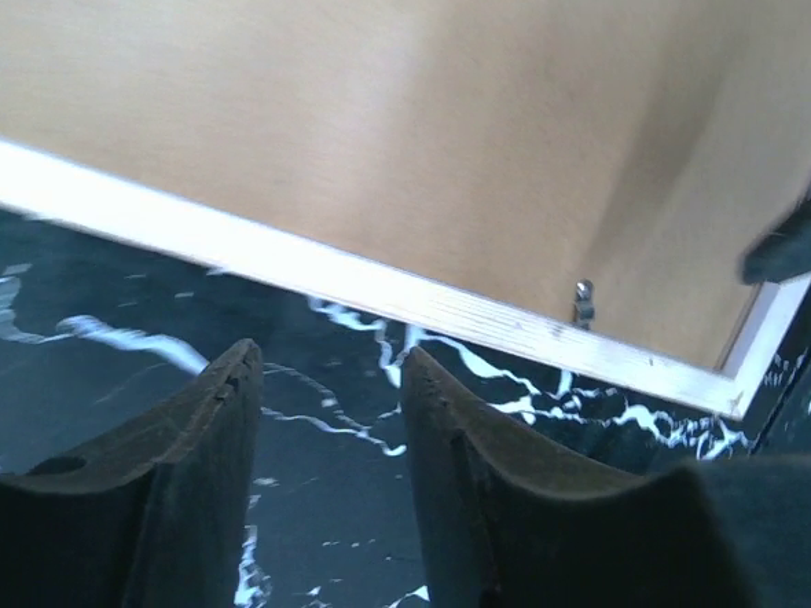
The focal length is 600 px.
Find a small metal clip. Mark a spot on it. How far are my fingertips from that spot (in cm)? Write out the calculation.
Where the fingertips would meet: pixel (328, 354), depth ~ 14.9 cm
Small metal clip: pixel (586, 311), depth ~ 22.5 cm
Forward = object depth - fingertip depth = 22.5 - 14.9 = 7.6 cm
Right of the fingertips ~ 9.6 cm
Down from the fingertips ~ -0.7 cm
Total distance = sqrt(forward**2 + right**2 + down**2) = sqrt(7.6**2 + 9.6**2 + (-0.7)**2) = 12.3 cm
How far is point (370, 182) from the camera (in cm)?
18.7
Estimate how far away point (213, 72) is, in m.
0.166
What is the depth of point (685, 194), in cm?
22.7
